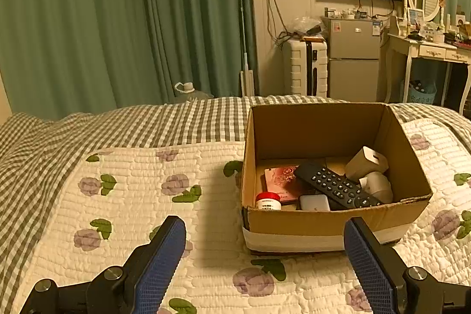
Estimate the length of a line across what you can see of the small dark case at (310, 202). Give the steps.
True span ≈ 3.8 cm
Edges: (299, 202), (328, 202)
Span in pixels = 328 - 299 = 29 px
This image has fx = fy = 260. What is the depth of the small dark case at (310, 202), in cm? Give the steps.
Distance = focal length × true span / span in pixels = 260 × 3.8 / 29 = 34.1 cm
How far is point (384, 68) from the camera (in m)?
2.058
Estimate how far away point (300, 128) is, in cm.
40.5
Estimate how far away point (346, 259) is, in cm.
29.9
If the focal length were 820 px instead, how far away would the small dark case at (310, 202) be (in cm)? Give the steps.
Distance = focal length × true span / span in pixels = 820 × 3.8 / 29 = 107.4 cm
